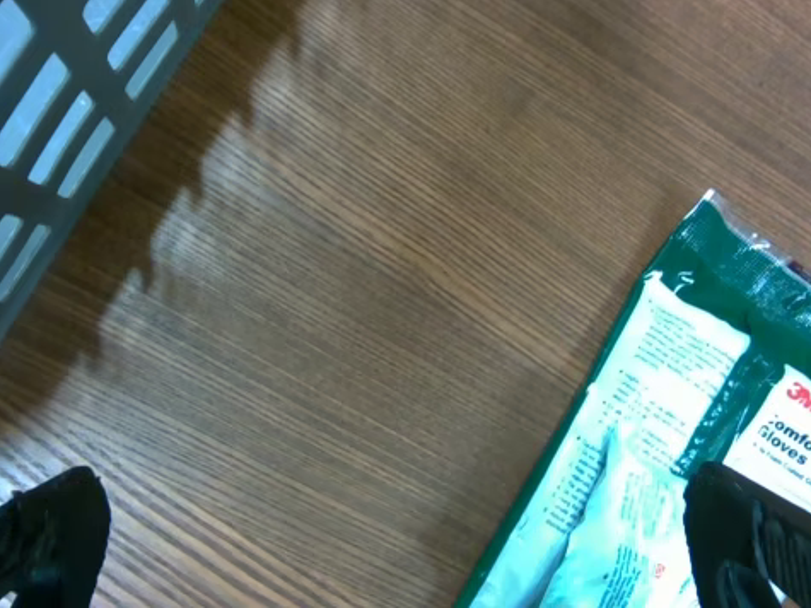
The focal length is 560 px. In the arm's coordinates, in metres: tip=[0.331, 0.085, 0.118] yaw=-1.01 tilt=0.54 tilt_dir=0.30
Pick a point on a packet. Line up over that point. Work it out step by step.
Packet: at (750, 371)
Spot straight below the gripper: (344, 405)
Offset right in the picture ≈ 0.176 m
Offset up in the picture ≈ 0.013 m
Picture right, in the arm's axes = (cos(yaw), sin(yaw)) = (cos(-1.01), sin(-1.01)) = (0.532, -0.847)
Picture up, in the arm's axes = (-sin(yaw), cos(yaw)) = (0.847, 0.532)
Move = offset right × picture right + offset up × picture up = 0.176 × (0.532, -0.847) + 0.013 × (0.847, 0.532) = (0.105, -0.142) m
Target = tip + move = (0.331, 0.085) + (0.105, -0.142) = (0.436, -0.057) m
Distance to move = √(0.105² + (-0.142)²) = 0.177 m
Already lined up (within 0.02 m)? 0.177 ≥ 0.02, so no
